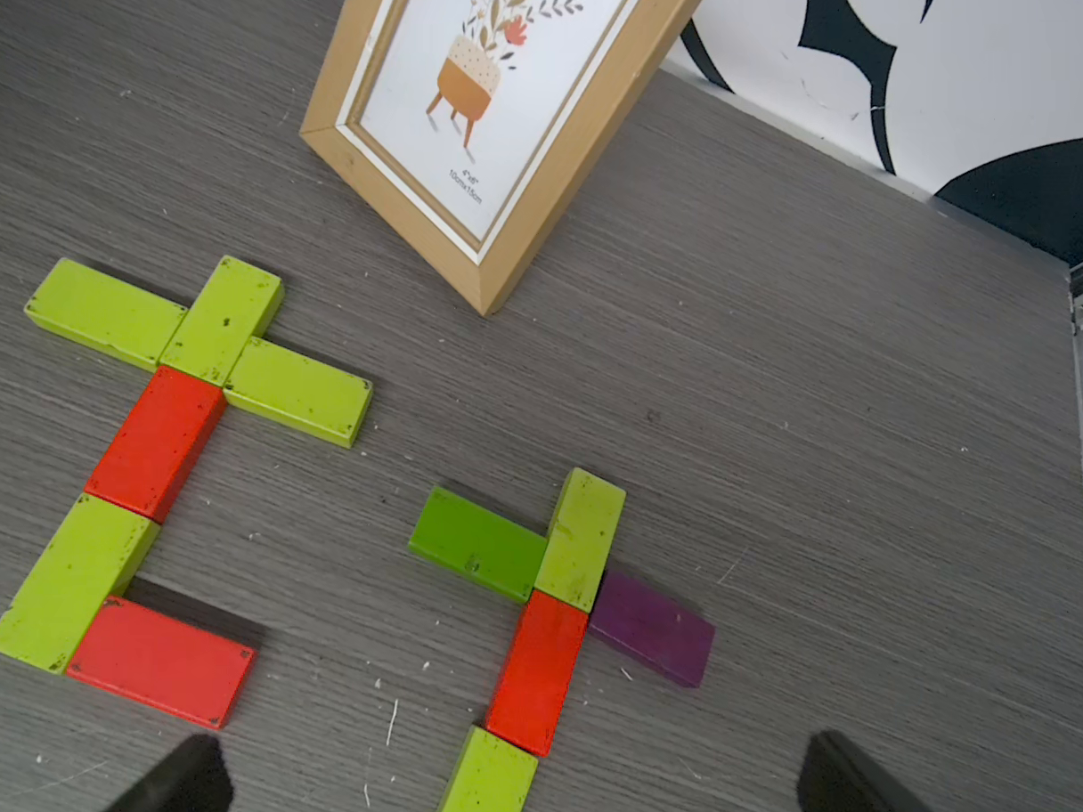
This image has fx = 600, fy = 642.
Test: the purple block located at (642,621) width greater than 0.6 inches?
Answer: Yes.
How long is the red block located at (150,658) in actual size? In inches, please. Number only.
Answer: 2.4
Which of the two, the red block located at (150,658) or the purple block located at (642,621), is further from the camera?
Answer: purple block
